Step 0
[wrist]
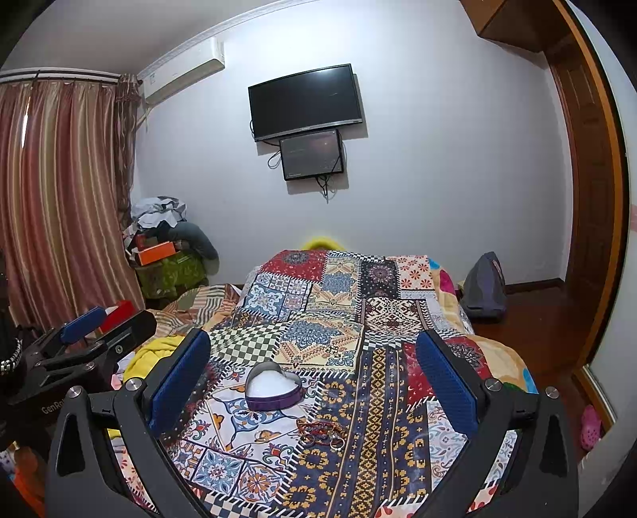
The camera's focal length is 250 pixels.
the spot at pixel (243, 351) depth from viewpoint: 0.49 metres
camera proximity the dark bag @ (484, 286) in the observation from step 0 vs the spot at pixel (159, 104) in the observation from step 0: the dark bag @ (484, 286) in the observation from step 0
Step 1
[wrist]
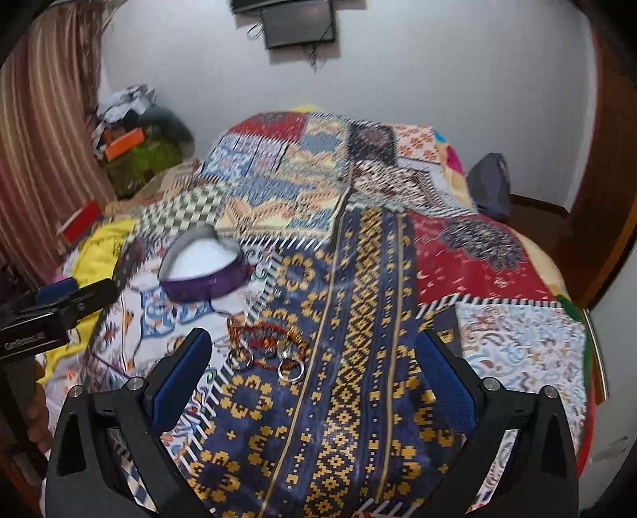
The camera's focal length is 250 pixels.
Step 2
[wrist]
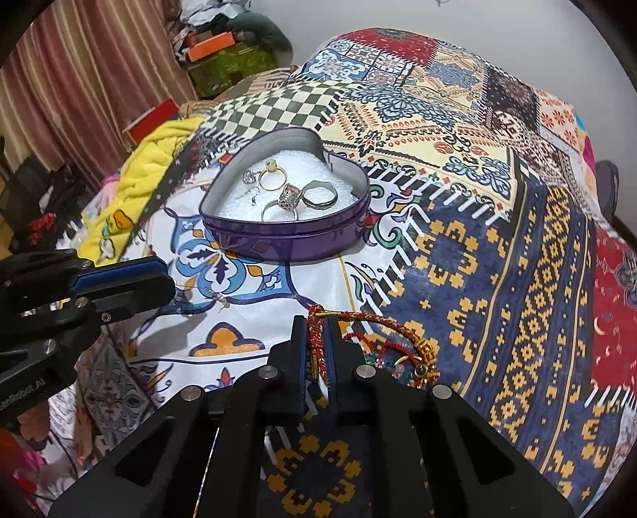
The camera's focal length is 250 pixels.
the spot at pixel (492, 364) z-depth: 0.10 metres
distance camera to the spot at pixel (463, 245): 0.13 metres
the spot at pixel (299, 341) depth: 0.10 metres
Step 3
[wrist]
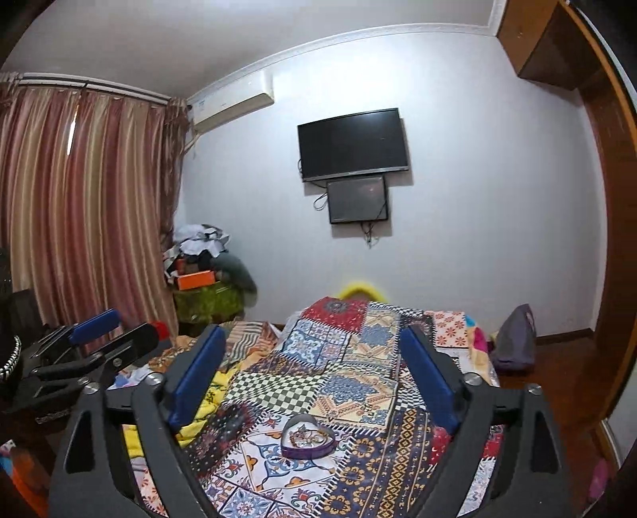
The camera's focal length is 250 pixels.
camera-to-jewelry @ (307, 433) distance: 0.38 metres
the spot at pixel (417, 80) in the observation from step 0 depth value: 1.16 metres
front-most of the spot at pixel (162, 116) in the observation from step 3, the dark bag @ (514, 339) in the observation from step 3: the dark bag @ (514, 339) in the observation from step 3
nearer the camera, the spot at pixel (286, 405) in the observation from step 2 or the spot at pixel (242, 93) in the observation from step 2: the spot at pixel (286, 405) in the observation from step 2
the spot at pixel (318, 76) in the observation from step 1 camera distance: 1.10 metres
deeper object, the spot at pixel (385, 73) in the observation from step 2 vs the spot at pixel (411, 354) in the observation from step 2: the spot at pixel (385, 73) in the observation from step 2
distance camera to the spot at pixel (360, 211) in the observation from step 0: 1.56 metres
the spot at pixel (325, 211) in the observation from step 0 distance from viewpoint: 1.62 metres
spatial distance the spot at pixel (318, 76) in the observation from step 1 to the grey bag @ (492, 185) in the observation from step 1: 1.15 metres
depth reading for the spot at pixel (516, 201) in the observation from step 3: 1.14 metres
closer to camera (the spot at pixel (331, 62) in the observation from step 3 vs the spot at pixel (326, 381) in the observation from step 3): the spot at pixel (326, 381) in the observation from step 3
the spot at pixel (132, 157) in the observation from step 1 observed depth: 1.14 metres
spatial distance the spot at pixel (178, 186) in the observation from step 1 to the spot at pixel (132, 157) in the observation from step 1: 0.66 metres
